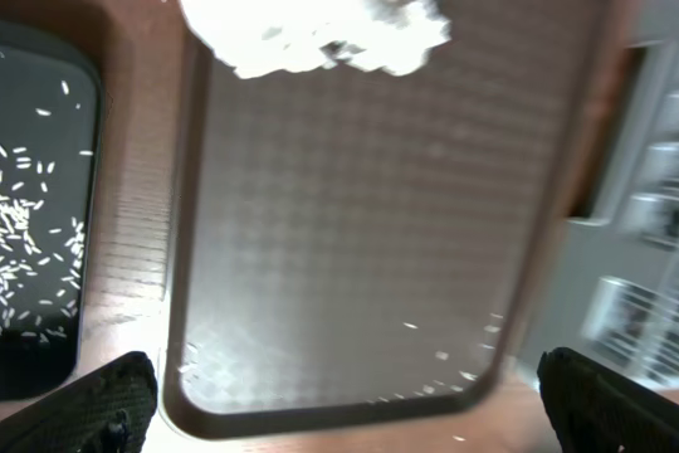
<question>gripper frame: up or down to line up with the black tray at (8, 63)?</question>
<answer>up</answer>
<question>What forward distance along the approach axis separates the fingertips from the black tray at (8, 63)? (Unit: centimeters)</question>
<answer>roughly 14.5 centimeters</answer>
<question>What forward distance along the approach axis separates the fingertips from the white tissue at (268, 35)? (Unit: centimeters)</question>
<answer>roughly 17.9 centimeters</answer>
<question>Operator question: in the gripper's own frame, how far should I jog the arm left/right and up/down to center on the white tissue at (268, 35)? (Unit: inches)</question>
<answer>left: 1.7 inches and up: 2.7 inches</answer>
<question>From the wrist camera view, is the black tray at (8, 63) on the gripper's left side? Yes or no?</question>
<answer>yes</answer>
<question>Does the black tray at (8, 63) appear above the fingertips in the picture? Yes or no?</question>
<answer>yes</answer>
